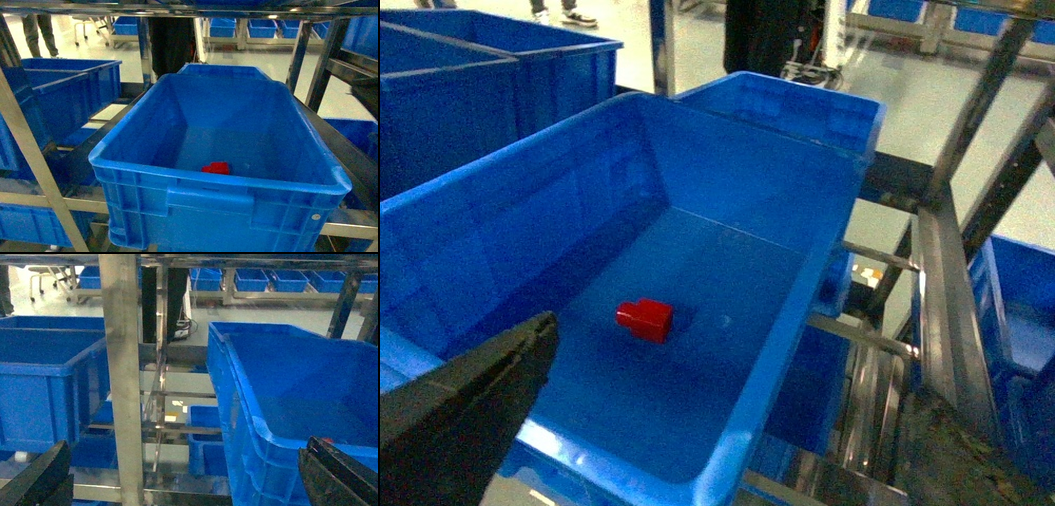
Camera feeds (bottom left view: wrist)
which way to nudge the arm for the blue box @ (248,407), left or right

right

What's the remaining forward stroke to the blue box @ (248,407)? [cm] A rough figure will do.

21 centimeters

